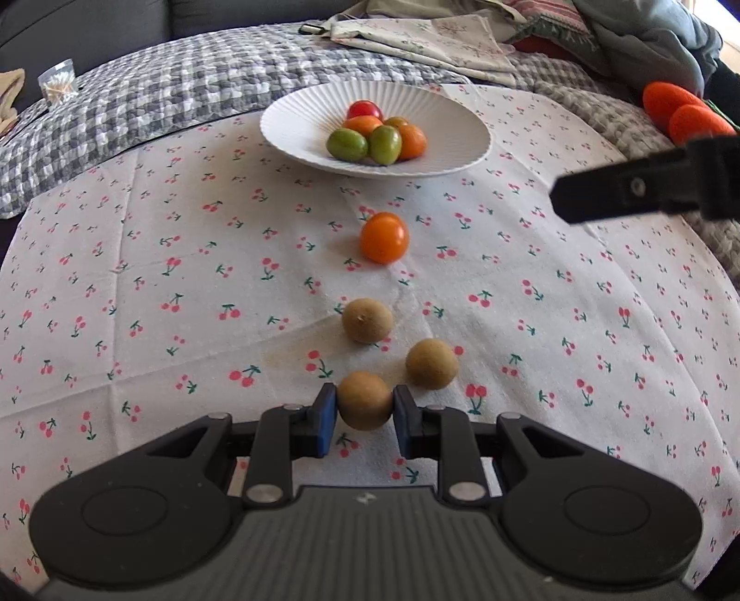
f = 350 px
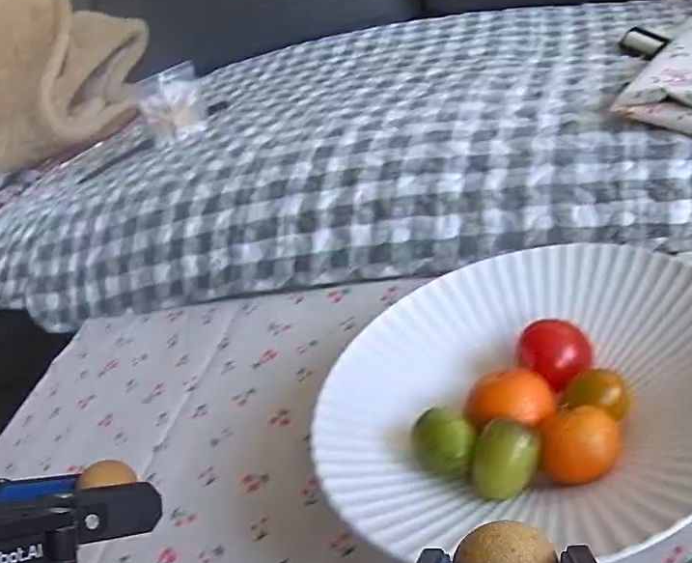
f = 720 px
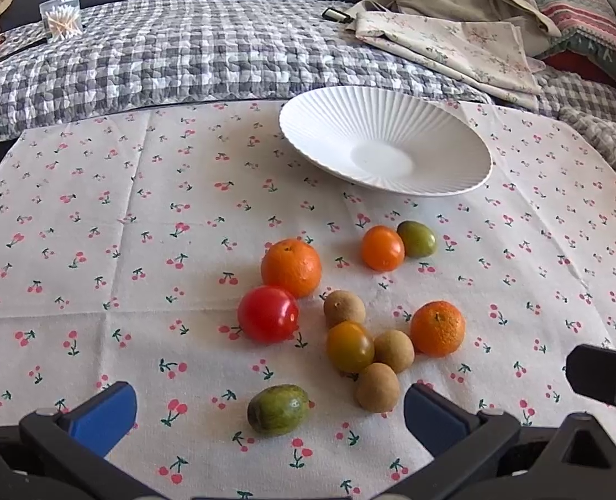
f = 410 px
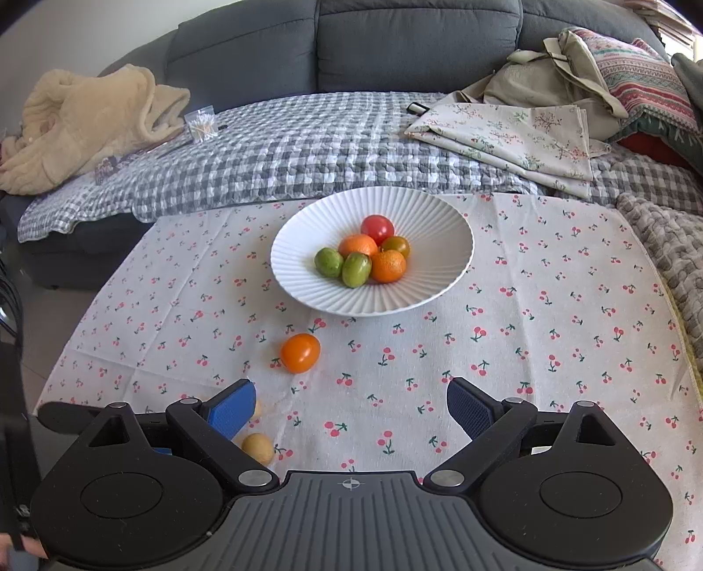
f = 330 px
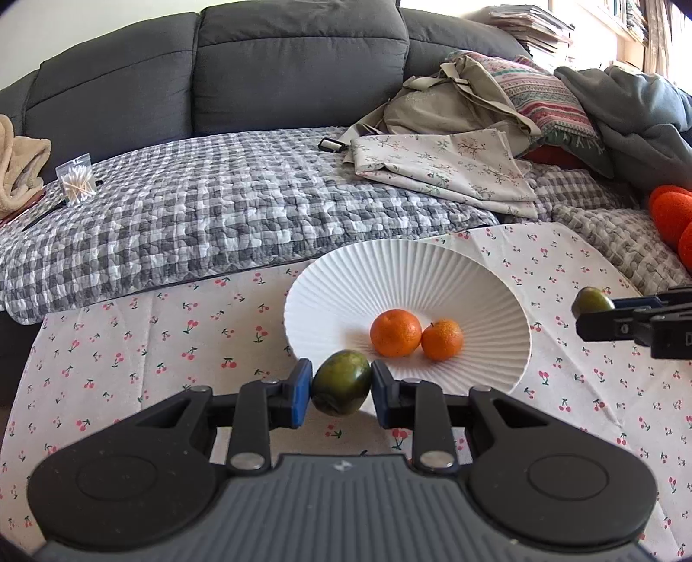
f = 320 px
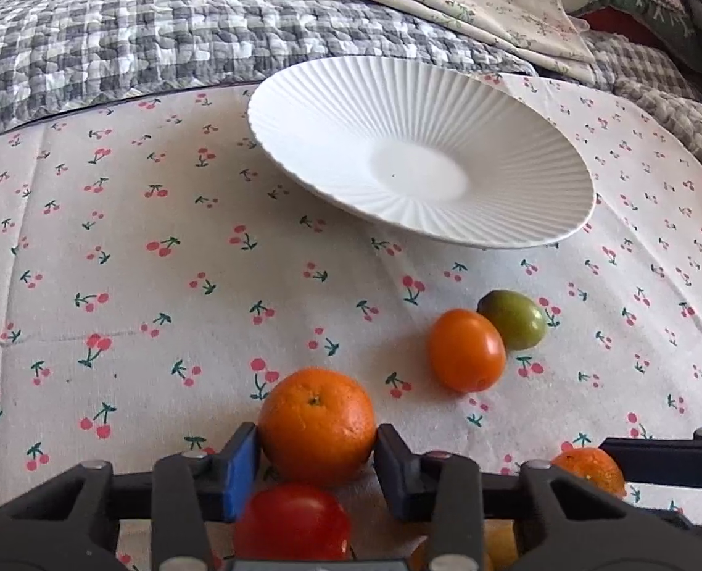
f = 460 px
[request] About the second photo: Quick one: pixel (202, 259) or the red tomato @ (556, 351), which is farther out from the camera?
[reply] pixel (202, 259)
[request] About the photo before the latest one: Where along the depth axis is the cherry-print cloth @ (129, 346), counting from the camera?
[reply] 27.4 cm
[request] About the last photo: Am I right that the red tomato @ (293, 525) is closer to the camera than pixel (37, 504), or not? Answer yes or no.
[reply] no
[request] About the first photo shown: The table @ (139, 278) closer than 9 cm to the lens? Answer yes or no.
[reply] no
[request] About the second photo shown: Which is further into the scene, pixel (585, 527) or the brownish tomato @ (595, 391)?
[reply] the brownish tomato @ (595, 391)
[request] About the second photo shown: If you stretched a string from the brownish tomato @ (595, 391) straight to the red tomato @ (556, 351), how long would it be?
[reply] 3.0 cm
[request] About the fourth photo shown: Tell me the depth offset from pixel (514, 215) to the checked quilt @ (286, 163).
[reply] 10.4 cm
